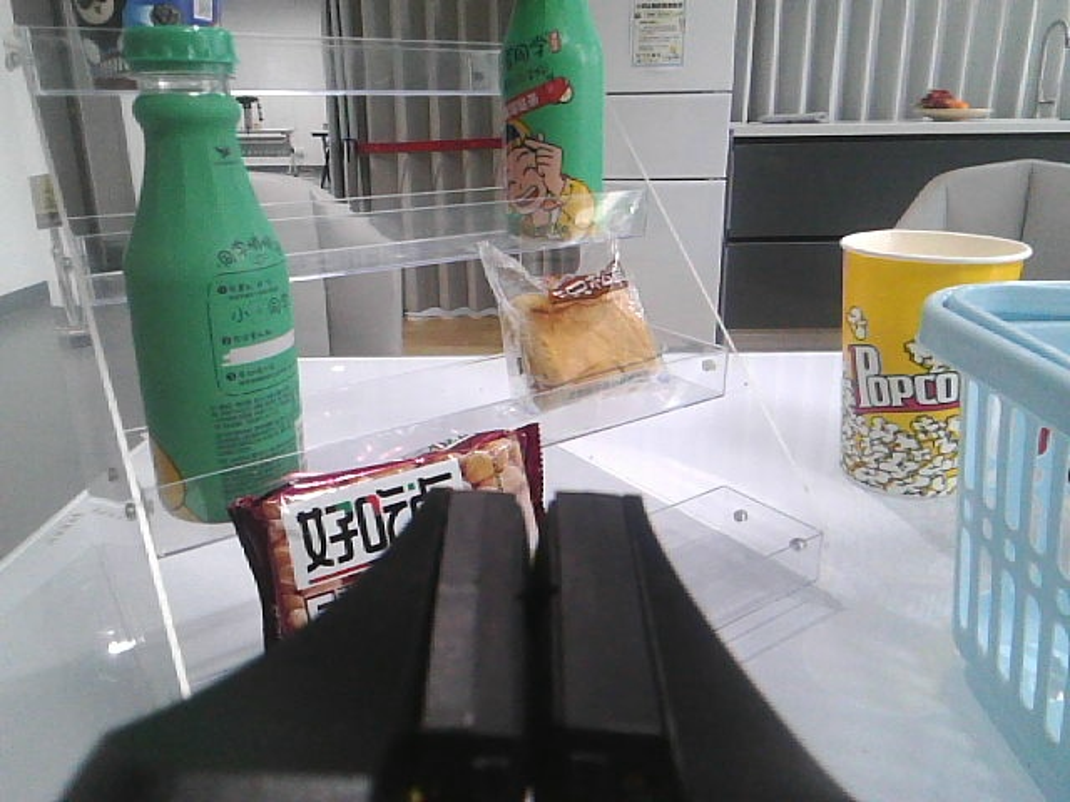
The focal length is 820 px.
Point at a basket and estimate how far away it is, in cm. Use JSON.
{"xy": [1000, 335], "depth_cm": 32.3}
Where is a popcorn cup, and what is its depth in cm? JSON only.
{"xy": [900, 396], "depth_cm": 56.8}
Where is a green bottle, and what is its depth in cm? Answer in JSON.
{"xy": [206, 259], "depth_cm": 32.9}
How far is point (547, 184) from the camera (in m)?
0.508
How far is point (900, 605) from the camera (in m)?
0.468
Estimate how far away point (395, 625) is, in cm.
8.0
